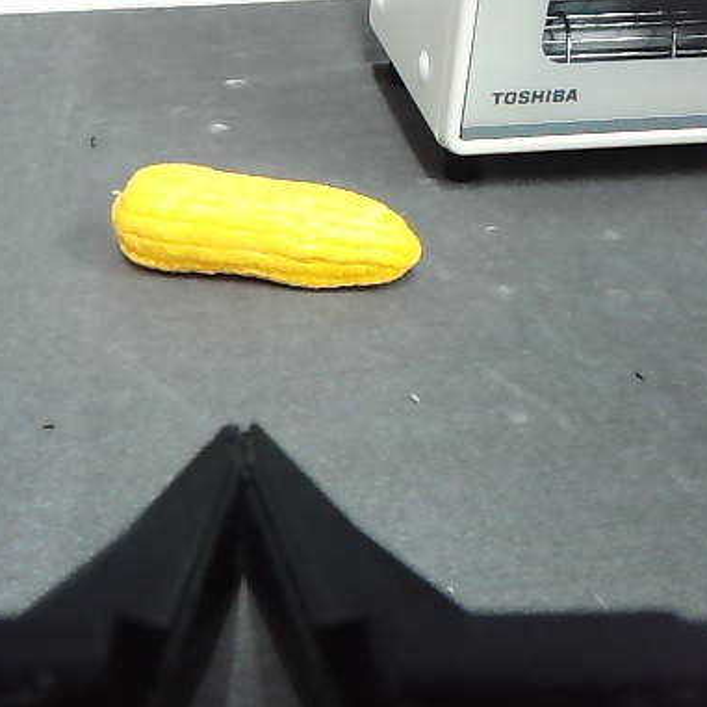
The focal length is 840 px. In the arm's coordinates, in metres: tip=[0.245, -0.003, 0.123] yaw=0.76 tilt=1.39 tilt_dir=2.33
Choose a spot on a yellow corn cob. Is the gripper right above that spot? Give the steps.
Yellow corn cob: pixel (182, 218)
Spot straight below the gripper: below the picture
Error right in the picture ≈ -0.025 m
Error up in the picture ≈ 0.228 m
Picture right, in the arm's axes = (cos(yaw), sin(yaw)) = (cos(0.76), sin(0.76)) = (0.725, 0.689)
Picture up, in the arm's axes = (-sin(yaw), cos(yaw)) = (-0.689, 0.725)
Move = error right × picture right + error up × picture up = -0.025 × (0.725, 0.689) + 0.228 × (-0.689, 0.725) = (-0.175, 0.148) m
Goal = tip + move = (0.245, -0.003) + (-0.175, 0.148) = (0.070, 0.145) m
Distance to move = √((-0.175)² + 0.148²) = 0.229 m
Lined up (within 0.02 m)? 0.229 ≥ 0.02, so no
